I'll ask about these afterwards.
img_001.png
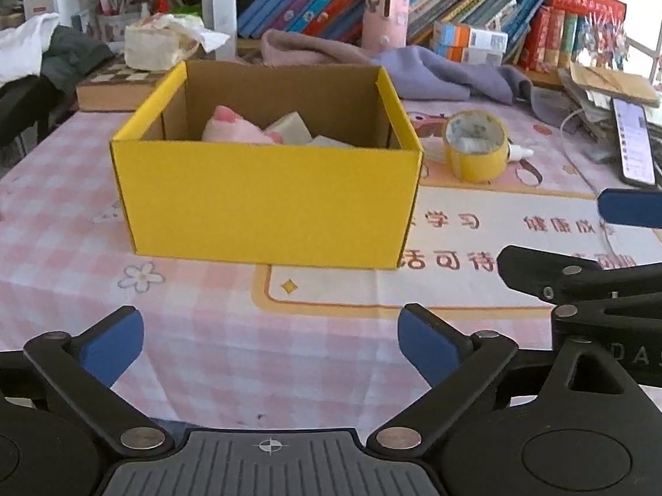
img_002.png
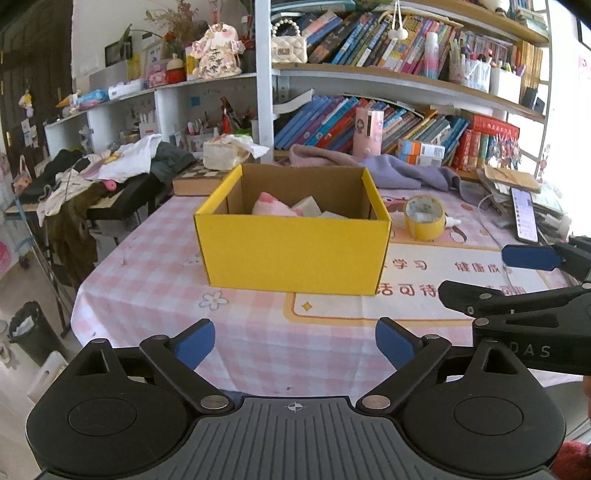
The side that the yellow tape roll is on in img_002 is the right.
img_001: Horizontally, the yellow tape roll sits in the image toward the right.
